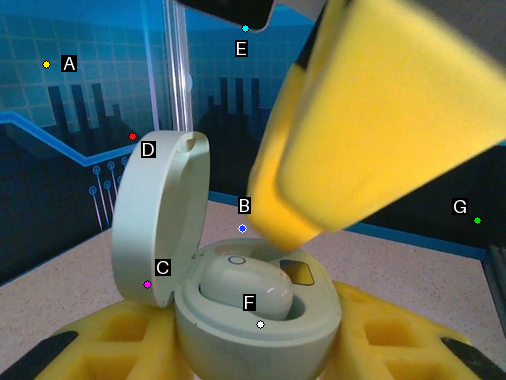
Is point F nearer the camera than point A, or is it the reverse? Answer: Point F.
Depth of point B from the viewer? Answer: 66.5 cm.
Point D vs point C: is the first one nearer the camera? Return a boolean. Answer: False
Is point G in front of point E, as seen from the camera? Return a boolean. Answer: False
